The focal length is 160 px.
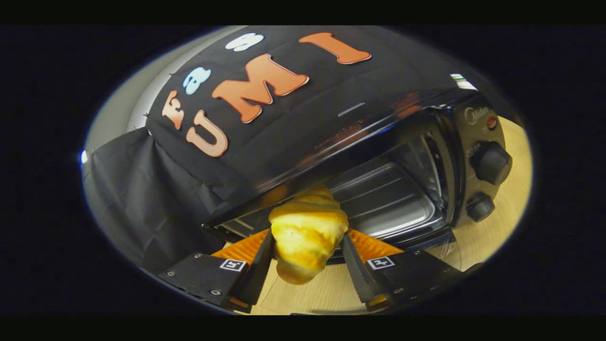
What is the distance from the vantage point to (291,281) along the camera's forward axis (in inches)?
4.68

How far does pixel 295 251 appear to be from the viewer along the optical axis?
0.117m

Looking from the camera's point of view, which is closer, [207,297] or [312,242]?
[207,297]

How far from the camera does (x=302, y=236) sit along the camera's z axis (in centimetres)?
11.7

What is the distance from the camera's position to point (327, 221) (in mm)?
118

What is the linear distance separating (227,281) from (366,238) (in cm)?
10.3

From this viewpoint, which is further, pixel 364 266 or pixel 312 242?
pixel 312 242

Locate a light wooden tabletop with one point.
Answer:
(502, 222)

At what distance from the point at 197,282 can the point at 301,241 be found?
8.1cm

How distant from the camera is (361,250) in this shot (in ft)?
0.325

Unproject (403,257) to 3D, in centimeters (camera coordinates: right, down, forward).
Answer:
(7.4, 3.4, 7.5)

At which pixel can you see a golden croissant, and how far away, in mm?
(307, 232), 117 mm

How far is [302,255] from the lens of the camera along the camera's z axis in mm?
115

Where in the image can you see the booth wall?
(142, 189)

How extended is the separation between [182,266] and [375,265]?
117 millimetres

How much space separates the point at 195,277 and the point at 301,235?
82 millimetres

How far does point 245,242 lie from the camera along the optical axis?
118mm

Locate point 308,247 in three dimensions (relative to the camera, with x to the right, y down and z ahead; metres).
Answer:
(0.013, 0.031, 0.115)

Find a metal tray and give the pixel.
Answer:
(383, 199)

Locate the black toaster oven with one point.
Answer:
[378, 142]

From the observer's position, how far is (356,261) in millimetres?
91
